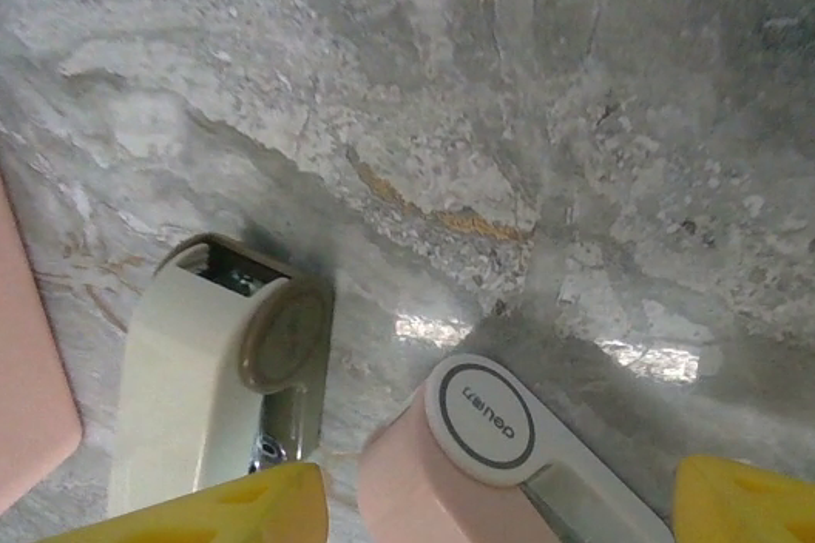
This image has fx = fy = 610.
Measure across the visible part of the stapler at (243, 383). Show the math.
Real size: about 4.2 cm
Edge pixels: (122, 370), (323, 393)
Size in pixels = sqrt((323 - 122)^2 + (393 - 370)^2) = 202 px
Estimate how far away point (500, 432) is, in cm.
10.8
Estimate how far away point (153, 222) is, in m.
0.148
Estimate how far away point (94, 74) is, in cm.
13.7
